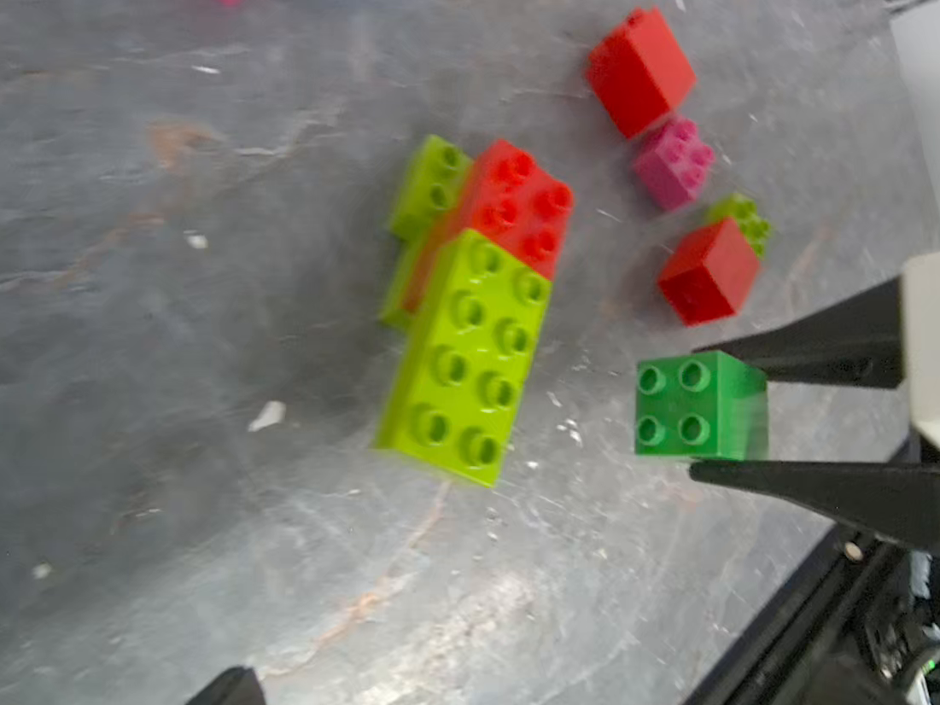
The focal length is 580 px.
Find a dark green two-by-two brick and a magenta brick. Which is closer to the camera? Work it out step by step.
Dark green two-by-two brick: at (672, 403), depth: about 19.2 cm
Magenta brick: at (672, 162), depth: about 29.0 cm
Comparison: 19.2 < 29.0
Closer to the camera: dark green two-by-two brick
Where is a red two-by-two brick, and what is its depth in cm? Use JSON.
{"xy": [522, 209], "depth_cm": 18.0}
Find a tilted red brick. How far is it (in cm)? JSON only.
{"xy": [639, 70], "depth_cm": 26.9}
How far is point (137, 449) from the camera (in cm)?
16.1
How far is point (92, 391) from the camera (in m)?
0.16
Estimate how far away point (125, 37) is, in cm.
17.0
